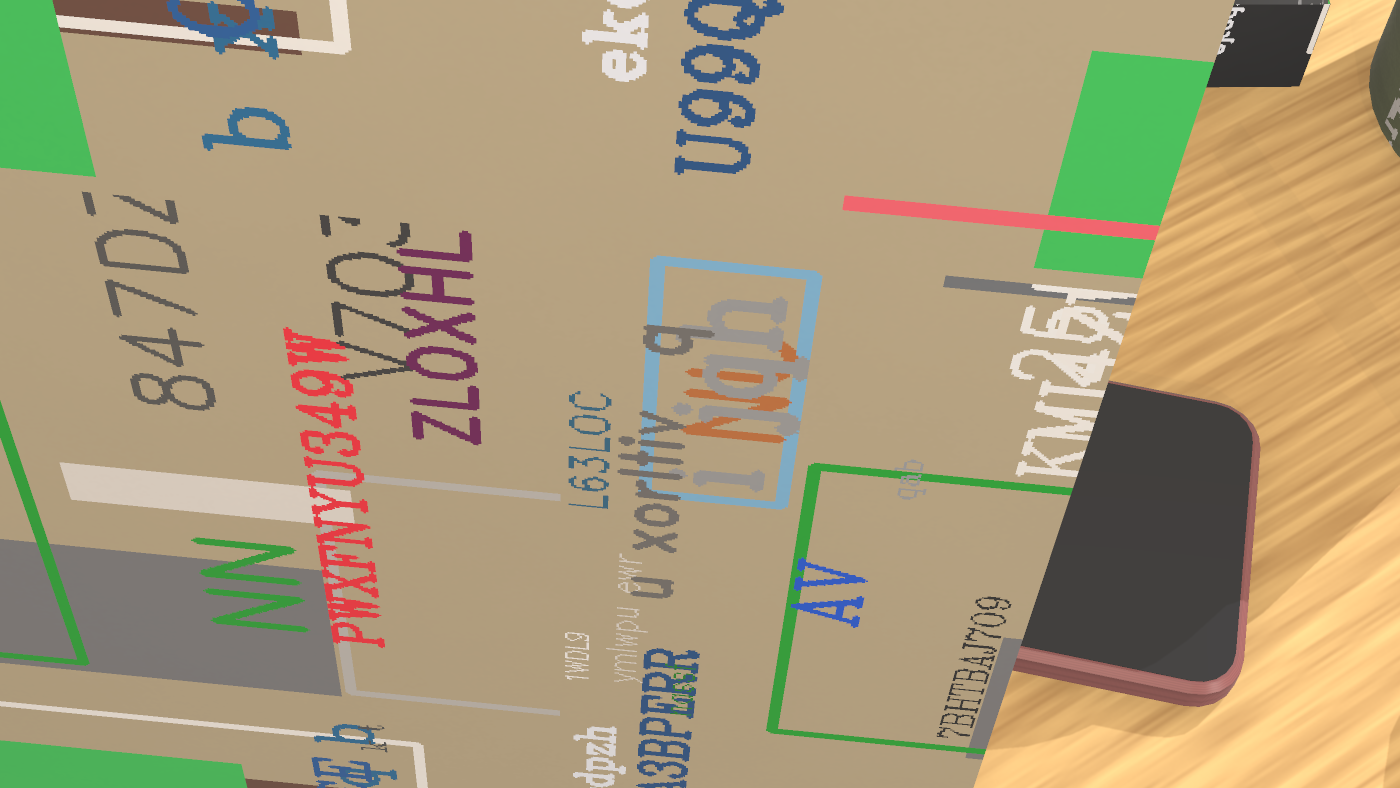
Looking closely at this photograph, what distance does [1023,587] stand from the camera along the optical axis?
0.880ft

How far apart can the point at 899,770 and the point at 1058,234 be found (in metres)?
0.11

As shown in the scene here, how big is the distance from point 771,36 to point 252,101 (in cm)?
4.9

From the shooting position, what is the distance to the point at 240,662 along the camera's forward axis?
0.30 meters

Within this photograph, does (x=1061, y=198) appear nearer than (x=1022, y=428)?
Yes

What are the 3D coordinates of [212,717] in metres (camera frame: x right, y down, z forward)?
(-0.067, 0.044, 0.313)

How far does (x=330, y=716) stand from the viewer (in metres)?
0.31

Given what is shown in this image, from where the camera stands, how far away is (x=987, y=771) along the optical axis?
43.9 centimetres

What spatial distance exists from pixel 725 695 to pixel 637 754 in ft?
0.07

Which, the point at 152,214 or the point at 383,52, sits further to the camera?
the point at 152,214

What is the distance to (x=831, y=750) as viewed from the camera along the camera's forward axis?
0.30m

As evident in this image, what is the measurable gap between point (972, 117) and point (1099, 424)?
28.1 centimetres

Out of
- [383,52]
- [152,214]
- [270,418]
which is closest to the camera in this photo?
[383,52]

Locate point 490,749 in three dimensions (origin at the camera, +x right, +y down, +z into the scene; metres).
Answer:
(-0.029, 0.049, 0.313)

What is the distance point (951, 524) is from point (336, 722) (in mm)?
98

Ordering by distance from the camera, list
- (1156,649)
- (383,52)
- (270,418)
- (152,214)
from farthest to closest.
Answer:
(1156,649) > (270,418) > (152,214) > (383,52)

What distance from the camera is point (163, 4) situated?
7.94 inches

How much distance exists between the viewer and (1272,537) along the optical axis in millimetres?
474

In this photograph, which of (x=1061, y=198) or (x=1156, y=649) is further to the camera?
(x=1156, y=649)

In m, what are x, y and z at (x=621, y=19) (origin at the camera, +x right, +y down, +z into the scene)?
(-0.007, -0.032, 0.199)

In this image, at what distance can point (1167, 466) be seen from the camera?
473 millimetres

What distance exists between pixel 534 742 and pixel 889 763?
4.8 cm

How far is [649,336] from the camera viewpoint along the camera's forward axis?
23.5 cm
